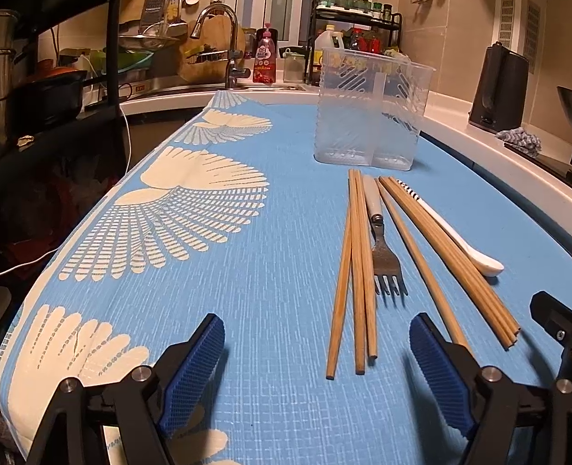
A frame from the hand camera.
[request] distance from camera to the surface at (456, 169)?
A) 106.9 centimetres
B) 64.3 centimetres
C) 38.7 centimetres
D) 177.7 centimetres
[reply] C
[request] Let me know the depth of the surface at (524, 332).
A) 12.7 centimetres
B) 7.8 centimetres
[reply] A
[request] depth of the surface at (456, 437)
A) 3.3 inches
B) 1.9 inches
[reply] A
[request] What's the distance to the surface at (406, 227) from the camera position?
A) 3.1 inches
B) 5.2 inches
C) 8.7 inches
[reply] C
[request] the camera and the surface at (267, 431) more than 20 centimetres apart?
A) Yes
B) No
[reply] B
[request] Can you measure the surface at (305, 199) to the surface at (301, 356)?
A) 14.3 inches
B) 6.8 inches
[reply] B
